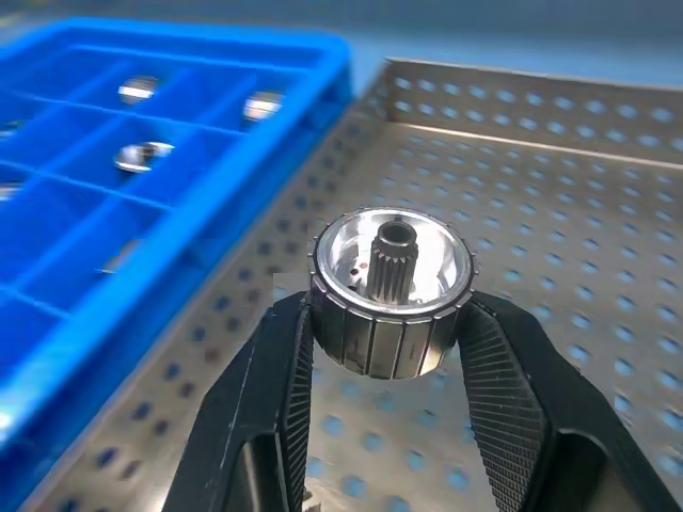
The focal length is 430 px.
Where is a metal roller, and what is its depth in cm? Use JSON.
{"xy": [391, 293], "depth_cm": 8.6}
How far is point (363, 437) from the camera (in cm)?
15.5
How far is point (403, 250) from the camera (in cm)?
8.5
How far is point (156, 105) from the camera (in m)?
0.260
